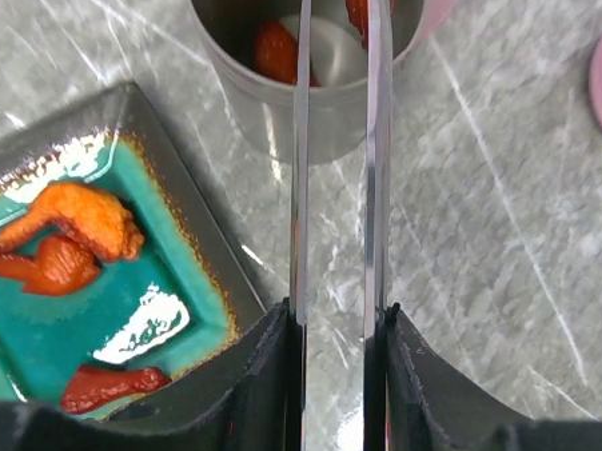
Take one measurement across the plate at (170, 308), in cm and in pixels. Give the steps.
Physical size ≈ 15.5 cm
Opposite edges: (1, 141), (107, 363)
Size in the image = √((107 - 1)² + (363 - 141)²) = 246 px
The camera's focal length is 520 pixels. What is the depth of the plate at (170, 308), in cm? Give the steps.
Distance from the camera = focal length · physical size / size in the image = 520 · 15.5 / 246 = 32.8 cm
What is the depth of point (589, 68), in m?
0.40
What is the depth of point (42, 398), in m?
0.34
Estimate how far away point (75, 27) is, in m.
0.35
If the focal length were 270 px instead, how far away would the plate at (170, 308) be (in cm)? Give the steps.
Distance from the camera = focal length · physical size / size in the image = 270 · 15.5 / 246 = 17.0 cm
